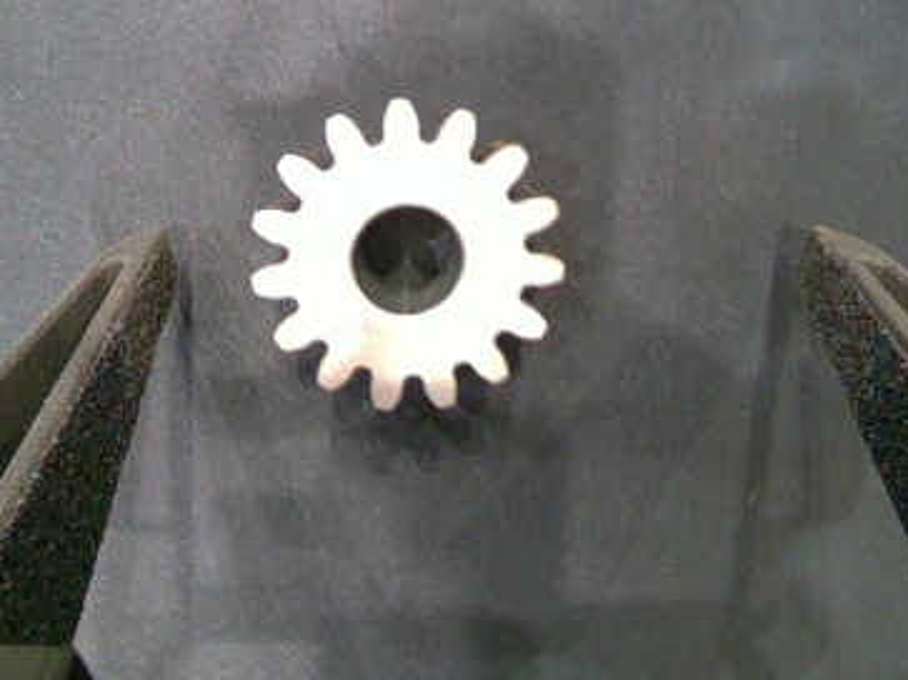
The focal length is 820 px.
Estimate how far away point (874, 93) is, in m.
0.130
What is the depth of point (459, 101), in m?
0.130
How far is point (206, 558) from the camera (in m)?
0.146
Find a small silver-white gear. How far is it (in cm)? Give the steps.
Position in the image: (403, 176)
Endpoints: (408, 103), (408, 376)
Size in the image = 376 - 103 = 273 px
Real size: about 3.7 cm
Depth = focal length * real size / size in the image = 820 * 3.7 / 273 = 11.1 cm
